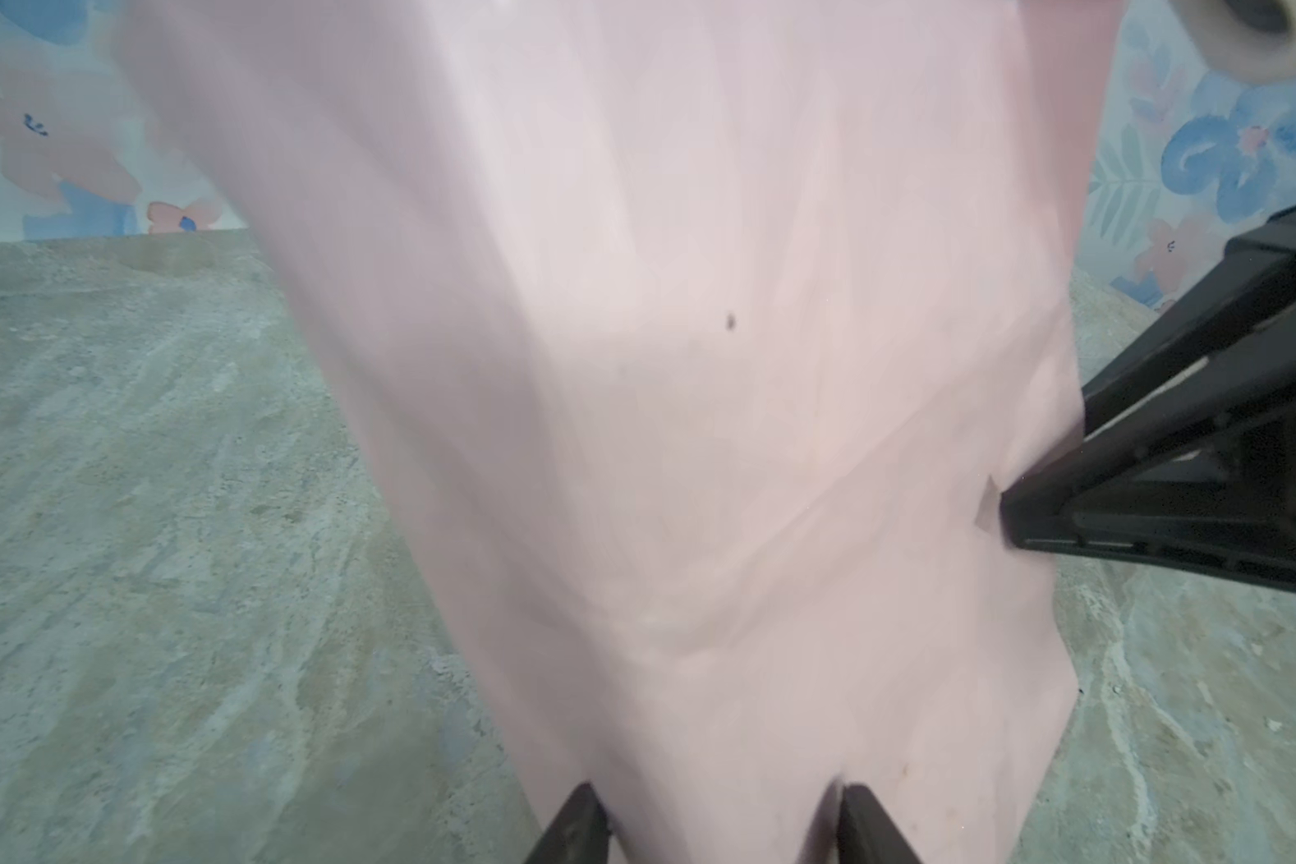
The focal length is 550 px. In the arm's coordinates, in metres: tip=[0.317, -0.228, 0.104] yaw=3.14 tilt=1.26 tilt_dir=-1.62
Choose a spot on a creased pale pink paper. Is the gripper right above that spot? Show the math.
Creased pale pink paper: pixel (667, 241)
Spot straight below the gripper: (723, 815)
Error right in the picture ≈ -0.018 m
Error up in the picture ≈ 0.026 m
Picture right, in the arm's axes = (cos(yaw), sin(yaw)) = (cos(3.14), sin(3.14)) = (-1.000, 0.002)
Picture up, in the arm's axes = (-sin(yaw), cos(yaw)) = (-0.002, -1.000)
Move = error right × picture right + error up × picture up = -0.018 × (-1.000, 0.002) + 0.026 × (-0.002, -1.000) = (0.018, -0.026) m
Target = tip + move = (0.317, -0.228) + (0.018, -0.026) = (0.335, -0.254) m
Length of the move = √(0.018² + (-0.026)²) = 0.032 m
Lined up (within 0.02 m)? 0.032 ≥ 0.02, so no
